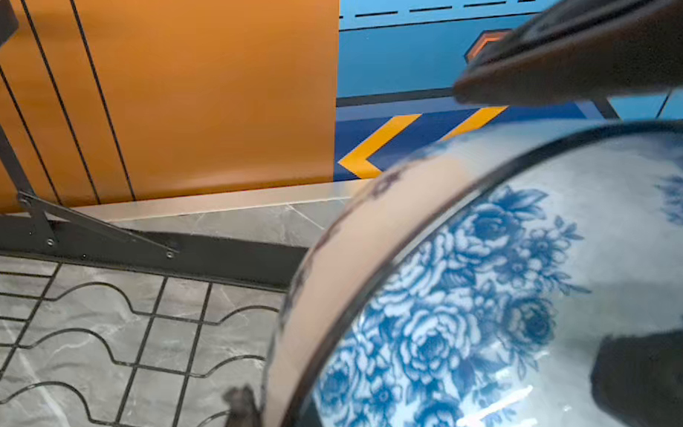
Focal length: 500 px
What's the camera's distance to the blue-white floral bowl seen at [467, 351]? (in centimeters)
Estimated at 14.0 centimeters.
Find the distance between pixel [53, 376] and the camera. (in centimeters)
The depth is 33.4 centimeters.
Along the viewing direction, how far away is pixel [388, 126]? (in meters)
Looks like 0.479 meters.
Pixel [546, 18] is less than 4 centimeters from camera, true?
no
